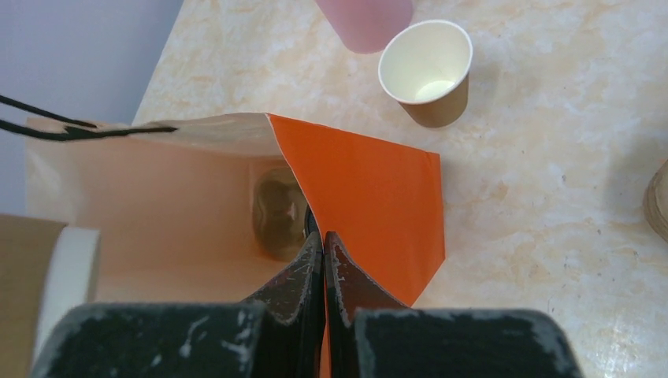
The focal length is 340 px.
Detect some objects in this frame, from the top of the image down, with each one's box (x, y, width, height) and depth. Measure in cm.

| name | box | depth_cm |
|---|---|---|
| clear plastic container | [316, 0, 98, 54] | 42.0 |
| brown paper cup | [378, 20, 95, 108] | 38.0 |
| brown cardboard box | [0, 215, 66, 163] | 11.9 |

